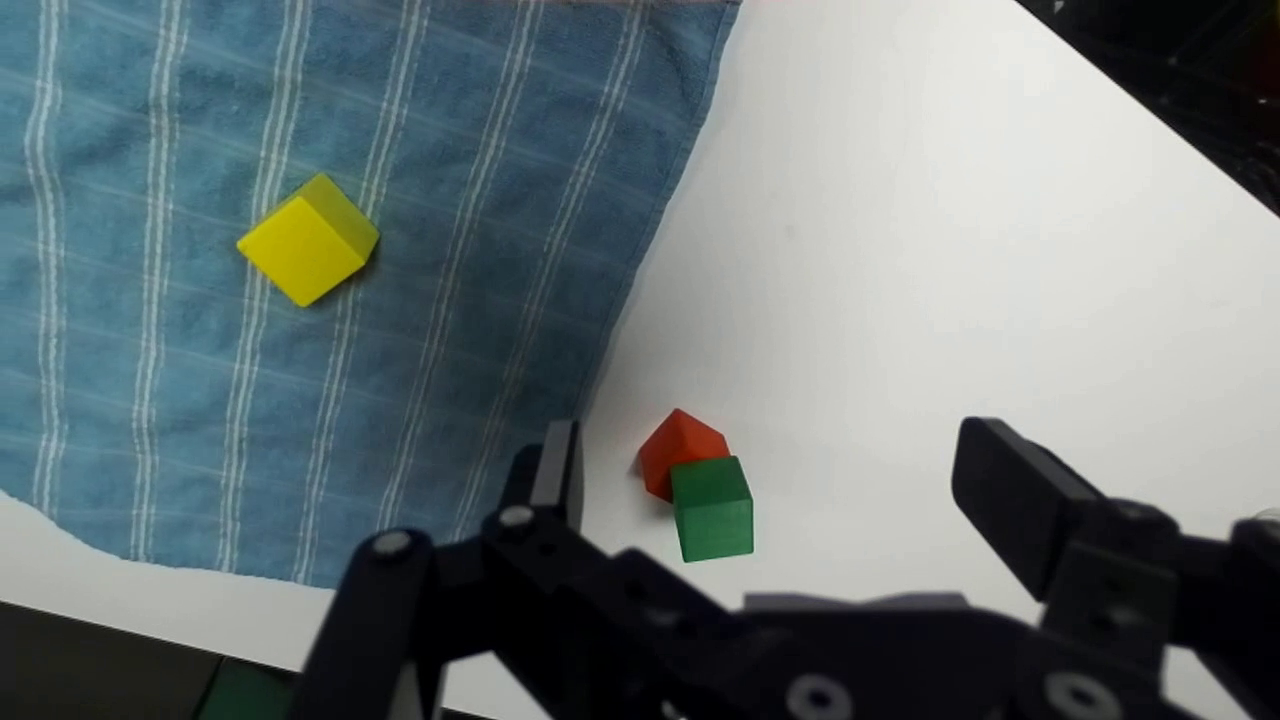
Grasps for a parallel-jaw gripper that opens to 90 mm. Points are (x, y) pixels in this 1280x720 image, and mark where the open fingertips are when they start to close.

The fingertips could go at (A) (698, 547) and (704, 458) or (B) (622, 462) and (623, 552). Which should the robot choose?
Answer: A

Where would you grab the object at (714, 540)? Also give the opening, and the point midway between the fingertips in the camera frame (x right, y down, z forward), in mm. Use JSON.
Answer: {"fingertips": [[655, 504], [760, 486]], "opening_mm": 75, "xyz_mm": [55, 96, 482]}

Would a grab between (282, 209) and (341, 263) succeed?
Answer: No

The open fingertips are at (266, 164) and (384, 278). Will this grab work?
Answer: Yes

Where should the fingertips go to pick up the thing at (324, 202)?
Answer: [[263, 191], [364, 273]]

